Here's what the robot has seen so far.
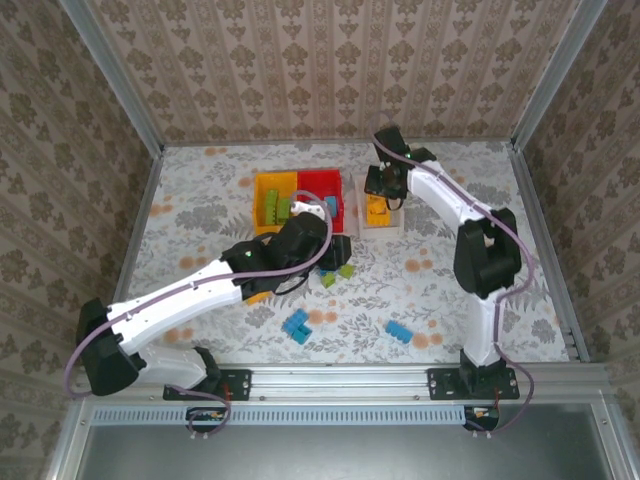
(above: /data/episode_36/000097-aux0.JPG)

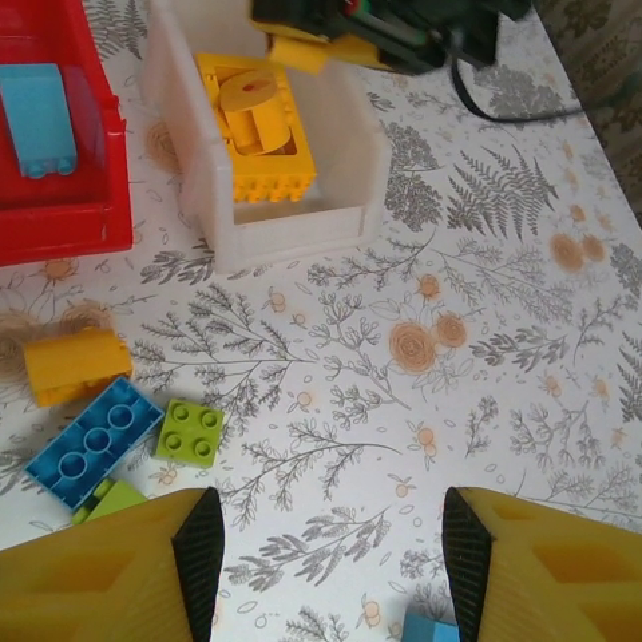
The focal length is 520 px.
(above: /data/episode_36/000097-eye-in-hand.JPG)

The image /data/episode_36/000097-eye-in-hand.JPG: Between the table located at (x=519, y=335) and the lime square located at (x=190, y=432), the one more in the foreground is the lime square.
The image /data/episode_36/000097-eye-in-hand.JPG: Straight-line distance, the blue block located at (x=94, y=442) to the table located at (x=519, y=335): 33.3 cm.
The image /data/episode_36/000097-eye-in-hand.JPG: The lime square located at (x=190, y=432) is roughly 3.3 cm across.
